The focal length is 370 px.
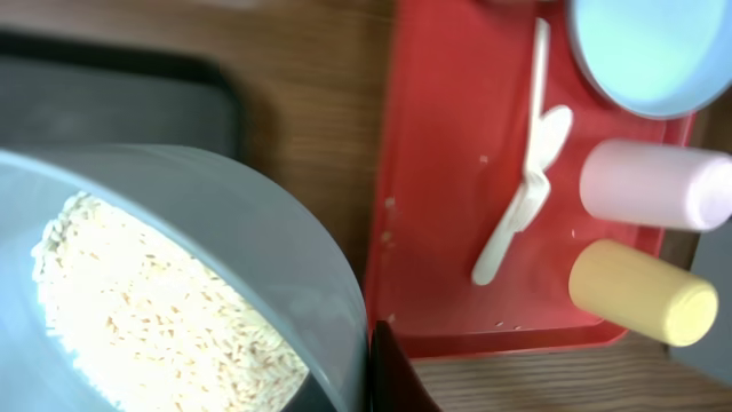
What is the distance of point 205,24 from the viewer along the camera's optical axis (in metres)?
0.224

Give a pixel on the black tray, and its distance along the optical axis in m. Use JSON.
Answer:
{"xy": [114, 109], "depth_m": 0.216}

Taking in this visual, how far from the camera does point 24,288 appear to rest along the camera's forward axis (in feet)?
0.297

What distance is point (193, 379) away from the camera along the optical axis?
0.332ft

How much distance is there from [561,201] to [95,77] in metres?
0.358

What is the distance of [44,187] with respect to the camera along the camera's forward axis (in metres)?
0.078

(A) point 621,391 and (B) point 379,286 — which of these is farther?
(A) point 621,391

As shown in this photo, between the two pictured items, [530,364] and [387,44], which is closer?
[387,44]

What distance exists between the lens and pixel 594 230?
35.0 centimetres

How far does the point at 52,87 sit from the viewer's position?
0.673ft

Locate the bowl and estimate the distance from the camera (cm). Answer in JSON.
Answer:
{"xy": [229, 263], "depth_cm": 5.8}

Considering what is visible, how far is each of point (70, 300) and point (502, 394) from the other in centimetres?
37.4

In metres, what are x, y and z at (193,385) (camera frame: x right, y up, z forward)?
(-0.048, -0.049, 0.102)

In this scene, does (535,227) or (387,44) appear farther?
(535,227)

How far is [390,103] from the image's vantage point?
268mm

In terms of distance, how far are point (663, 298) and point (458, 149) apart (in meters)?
0.197

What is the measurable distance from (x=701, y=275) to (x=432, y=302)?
325mm

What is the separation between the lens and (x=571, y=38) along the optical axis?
0.295m

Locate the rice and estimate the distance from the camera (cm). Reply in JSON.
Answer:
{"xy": [149, 309], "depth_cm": 9.7}

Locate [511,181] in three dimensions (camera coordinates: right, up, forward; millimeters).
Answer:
(122, 21, 311)
